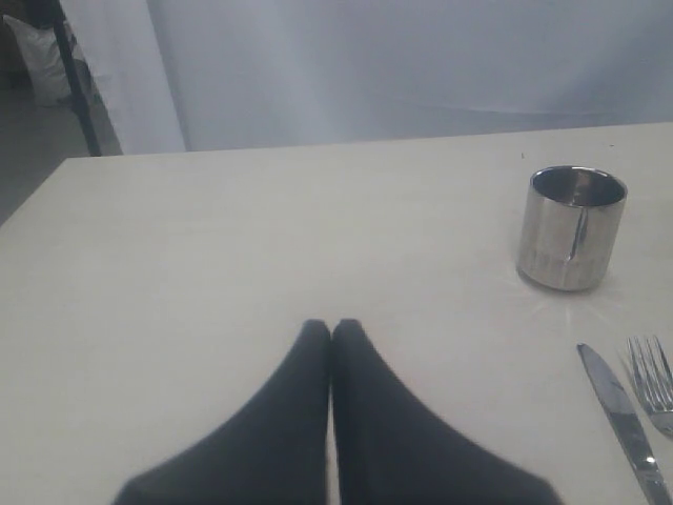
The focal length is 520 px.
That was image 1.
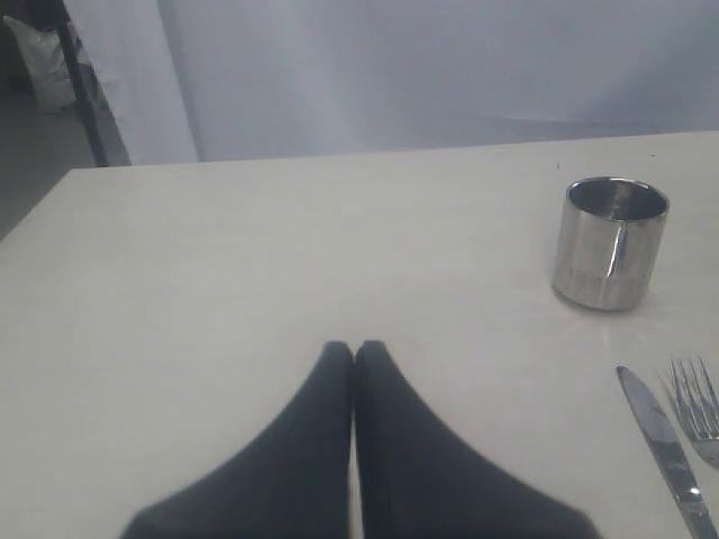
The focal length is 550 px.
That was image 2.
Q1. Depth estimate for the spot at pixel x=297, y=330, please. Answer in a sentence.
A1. It's roughly 41.5 centimetres from the lens.

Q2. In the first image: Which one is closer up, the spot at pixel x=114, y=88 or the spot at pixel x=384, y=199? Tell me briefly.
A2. The spot at pixel x=384, y=199, it seems.

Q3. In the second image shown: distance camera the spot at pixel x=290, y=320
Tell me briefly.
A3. Around 42.5 centimetres.

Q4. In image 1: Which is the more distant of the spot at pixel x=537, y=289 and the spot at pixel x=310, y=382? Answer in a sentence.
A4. It would be the spot at pixel x=537, y=289.

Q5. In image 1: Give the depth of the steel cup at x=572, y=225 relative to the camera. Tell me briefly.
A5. Roughly 37.6 centimetres.

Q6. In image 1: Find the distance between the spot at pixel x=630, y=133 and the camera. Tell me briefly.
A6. Estimated at 67.1 centimetres.

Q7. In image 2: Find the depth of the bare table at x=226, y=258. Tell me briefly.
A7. Approximately 50.6 centimetres.

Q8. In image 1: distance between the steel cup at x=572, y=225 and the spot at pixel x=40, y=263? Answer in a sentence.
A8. That's roughly 46.6 centimetres.

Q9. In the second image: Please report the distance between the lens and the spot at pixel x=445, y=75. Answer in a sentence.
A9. I'd say 84.5 centimetres.

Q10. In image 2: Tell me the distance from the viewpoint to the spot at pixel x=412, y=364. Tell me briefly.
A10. 37.6 centimetres from the camera.

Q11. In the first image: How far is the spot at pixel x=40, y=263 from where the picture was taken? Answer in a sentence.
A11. I'd say 49.4 centimetres.

